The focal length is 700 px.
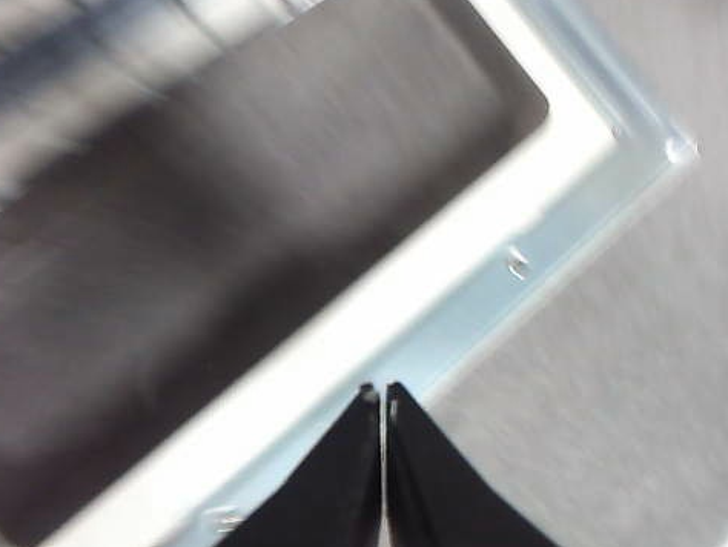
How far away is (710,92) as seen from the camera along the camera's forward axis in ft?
1.000

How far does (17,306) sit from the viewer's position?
243 millimetres

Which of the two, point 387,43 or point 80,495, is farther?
point 387,43

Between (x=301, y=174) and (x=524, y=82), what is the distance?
0.104 meters

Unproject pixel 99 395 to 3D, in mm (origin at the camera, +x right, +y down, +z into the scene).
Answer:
(-90, 41, 243)

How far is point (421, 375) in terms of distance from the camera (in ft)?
0.726

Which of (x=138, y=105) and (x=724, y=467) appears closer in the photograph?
(x=138, y=105)

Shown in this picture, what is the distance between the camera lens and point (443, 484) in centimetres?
8.5

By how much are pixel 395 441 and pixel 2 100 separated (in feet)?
0.686

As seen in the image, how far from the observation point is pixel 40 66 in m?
0.243

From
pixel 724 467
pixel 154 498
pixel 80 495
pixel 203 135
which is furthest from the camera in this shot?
pixel 724 467

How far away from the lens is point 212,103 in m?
0.262

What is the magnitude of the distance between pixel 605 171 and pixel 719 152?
0.093m

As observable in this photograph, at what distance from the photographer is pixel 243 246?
258 mm

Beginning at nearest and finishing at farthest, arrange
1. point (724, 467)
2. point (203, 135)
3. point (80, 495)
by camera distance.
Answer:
point (80, 495), point (203, 135), point (724, 467)

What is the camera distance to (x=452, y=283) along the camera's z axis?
22.9 centimetres

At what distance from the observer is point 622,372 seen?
0.915ft

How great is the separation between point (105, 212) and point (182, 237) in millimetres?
28

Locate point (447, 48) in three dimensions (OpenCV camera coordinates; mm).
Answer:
(35, -93, 284)

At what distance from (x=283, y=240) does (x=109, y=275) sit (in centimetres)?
6.2

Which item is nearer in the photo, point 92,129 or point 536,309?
point 92,129

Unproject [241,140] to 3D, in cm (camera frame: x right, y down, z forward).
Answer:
(-4.6, -5.0, 26.3)

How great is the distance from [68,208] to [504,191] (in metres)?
0.153
